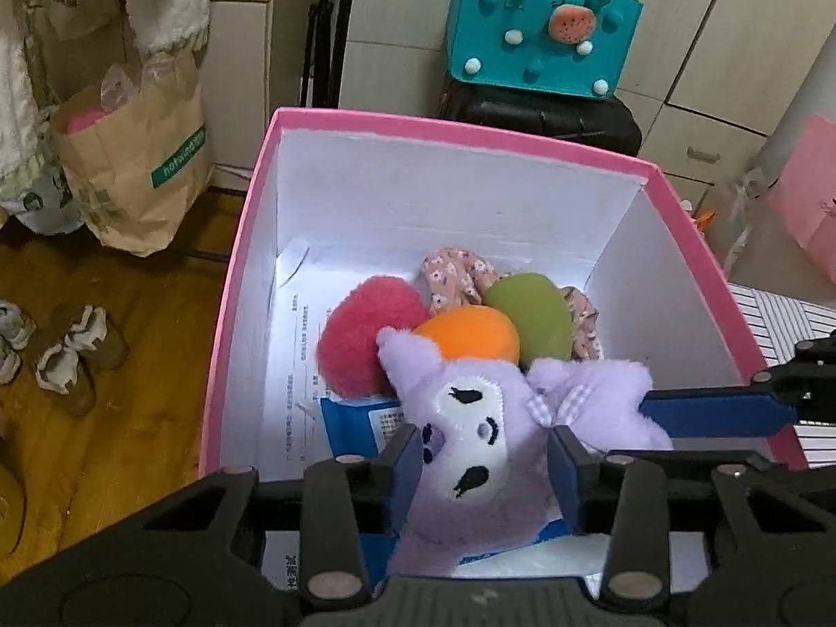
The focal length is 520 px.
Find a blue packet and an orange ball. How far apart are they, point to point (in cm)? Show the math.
Blue packet: pixel (364, 426), depth ≈ 20.9 cm
Orange ball: pixel (472, 336), depth ≈ 22.0 cm
Offset in the image plane ≈ 5.9 cm
Depth offset = 22.0 - 20.9 = 1.1 cm
Straight-line distance = √(offset in the image plane² + depth offset²) = √(5.9² + 1.1²) = 6.0 cm
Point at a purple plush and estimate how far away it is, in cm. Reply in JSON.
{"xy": [468, 443], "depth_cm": 15.2}
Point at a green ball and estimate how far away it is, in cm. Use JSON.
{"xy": [534, 320], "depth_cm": 24.8}
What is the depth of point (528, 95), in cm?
81.1
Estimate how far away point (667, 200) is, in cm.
25.8
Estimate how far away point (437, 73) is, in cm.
93.0
